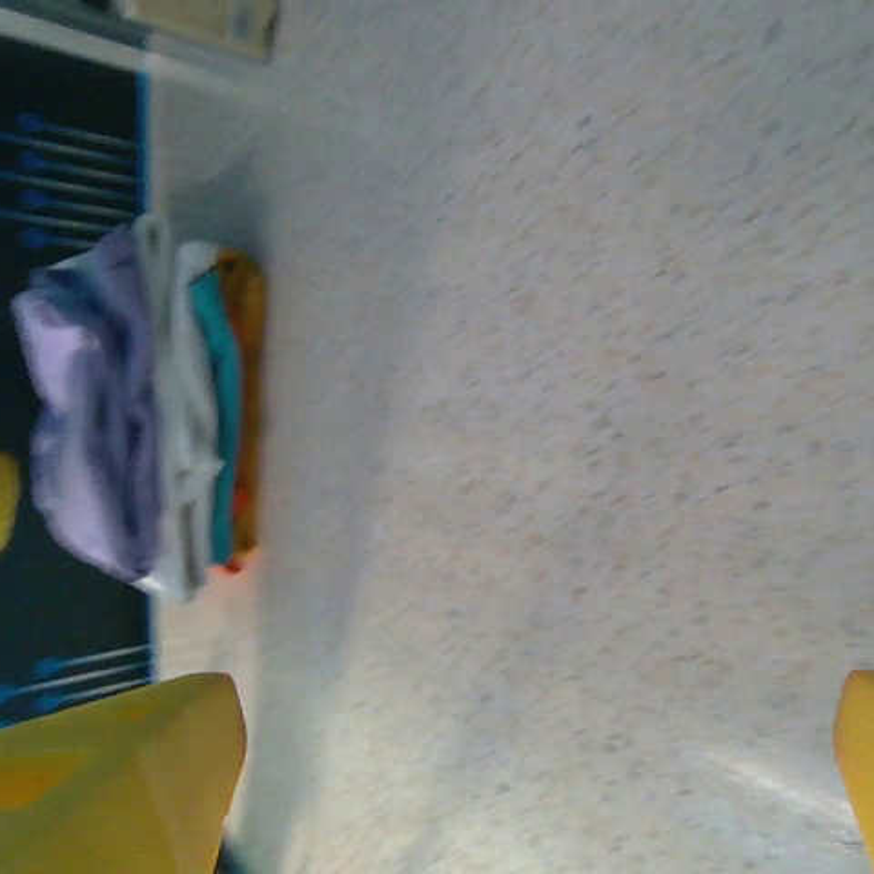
1. Is the lavender cloth located at (81, 317) inside 30 centimetres of the manipulator's finger tips?
Nope
